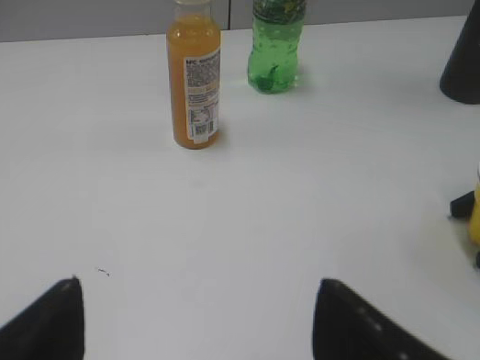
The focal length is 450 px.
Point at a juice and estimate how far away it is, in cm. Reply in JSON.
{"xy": [277, 40], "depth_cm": 52.3}
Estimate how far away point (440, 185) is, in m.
0.459
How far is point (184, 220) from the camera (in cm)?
43.8
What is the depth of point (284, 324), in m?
0.363
